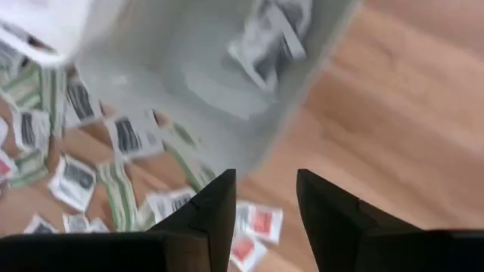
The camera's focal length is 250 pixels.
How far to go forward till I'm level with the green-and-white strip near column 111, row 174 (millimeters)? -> ~131 millimeters.
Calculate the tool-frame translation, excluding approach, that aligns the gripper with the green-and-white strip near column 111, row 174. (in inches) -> 6.1 inches to the left, 2.9 inches down.
